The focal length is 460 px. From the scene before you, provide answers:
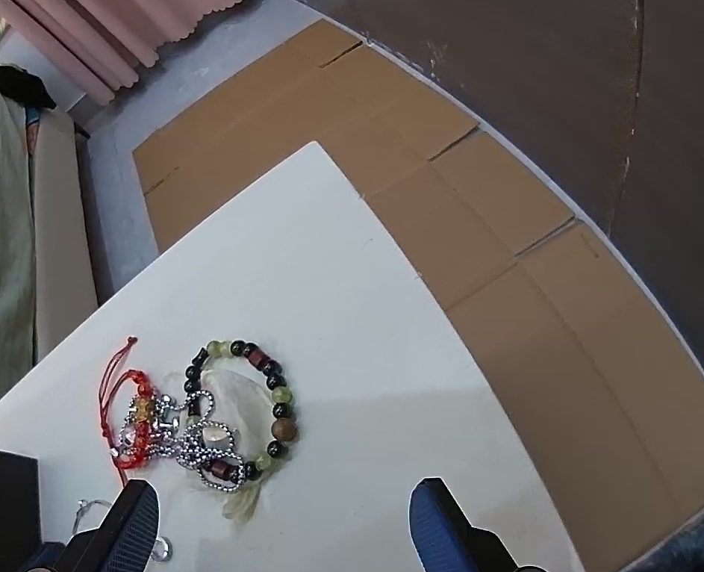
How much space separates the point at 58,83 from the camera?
1235 mm

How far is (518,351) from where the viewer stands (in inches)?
23.34

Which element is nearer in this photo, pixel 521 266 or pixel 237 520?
pixel 237 520

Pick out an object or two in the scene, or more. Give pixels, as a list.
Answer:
- bead bracelet (278, 413)

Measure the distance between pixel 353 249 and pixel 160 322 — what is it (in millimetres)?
116

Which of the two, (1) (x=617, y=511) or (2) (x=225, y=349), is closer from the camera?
(2) (x=225, y=349)

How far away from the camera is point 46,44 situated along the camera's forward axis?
1049 millimetres

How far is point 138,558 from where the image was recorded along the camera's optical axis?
8.2 centimetres

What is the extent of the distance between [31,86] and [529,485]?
1409mm

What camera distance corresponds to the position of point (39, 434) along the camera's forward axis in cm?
24.4

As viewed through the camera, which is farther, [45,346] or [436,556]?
[45,346]

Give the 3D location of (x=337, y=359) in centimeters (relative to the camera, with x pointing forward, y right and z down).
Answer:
(19.3, -0.6, 3.1)

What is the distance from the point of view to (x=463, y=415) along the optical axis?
0.535 ft

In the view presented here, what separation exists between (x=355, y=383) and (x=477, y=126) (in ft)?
2.418

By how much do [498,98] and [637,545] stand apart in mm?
675

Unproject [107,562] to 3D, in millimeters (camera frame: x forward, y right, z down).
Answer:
(67, -46, 52)

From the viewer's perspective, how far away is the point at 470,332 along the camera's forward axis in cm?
62.7

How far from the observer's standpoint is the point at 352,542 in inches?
6.14
